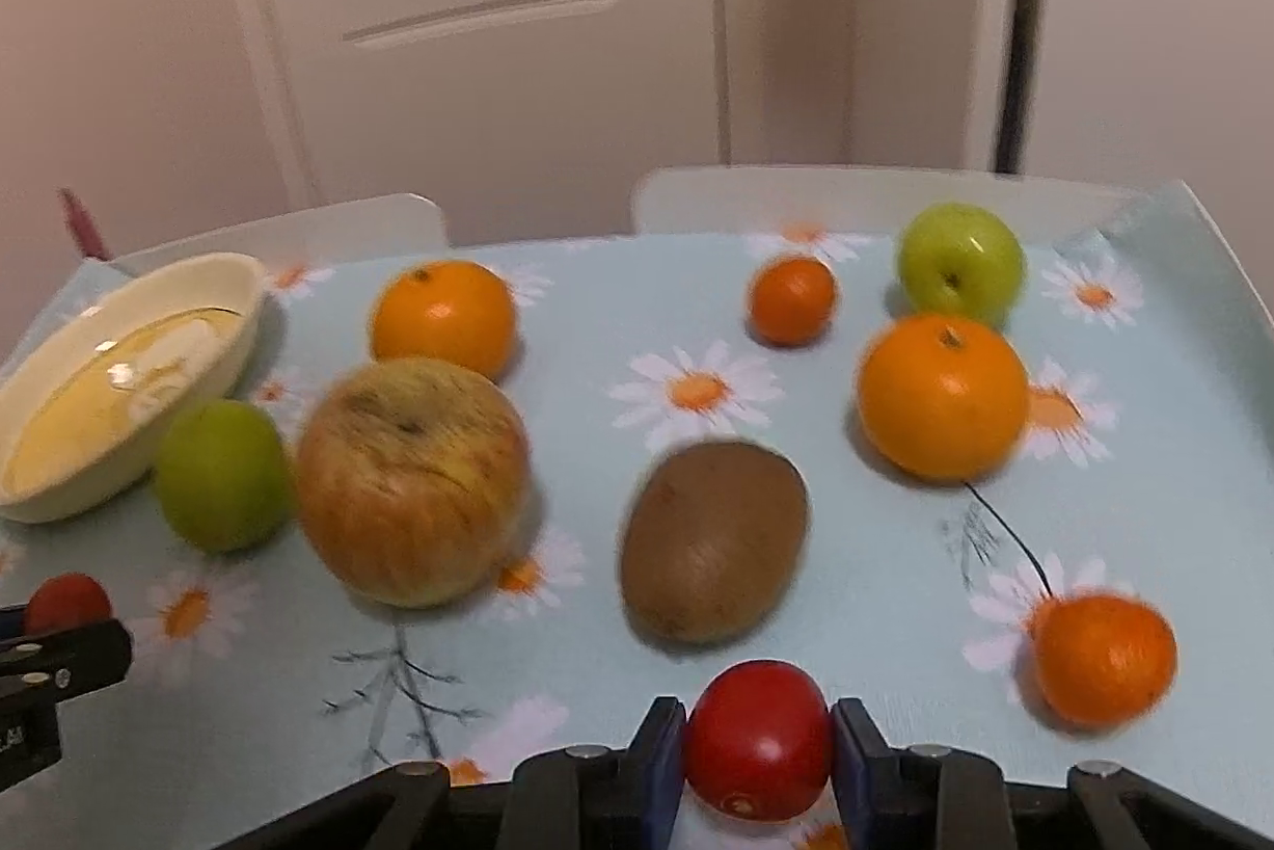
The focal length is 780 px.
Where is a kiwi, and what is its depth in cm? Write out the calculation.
Position in the image: (715, 525)
Opposite edges: (628, 518), (794, 567)
Span in the image = √((794 - 628)² + (567 - 518)²) = 173 px
Actual span ≈ 4.6 cm
Depth = focal length · actual span / span in the image = 780 · 4.6 / 173 = 20.7 cm
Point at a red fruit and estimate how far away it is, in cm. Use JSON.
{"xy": [761, 736], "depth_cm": 12.7}
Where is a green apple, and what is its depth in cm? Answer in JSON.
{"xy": [957, 253], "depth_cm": 28.5}
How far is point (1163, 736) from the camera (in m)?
0.187
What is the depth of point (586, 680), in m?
0.206
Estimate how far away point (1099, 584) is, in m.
0.224
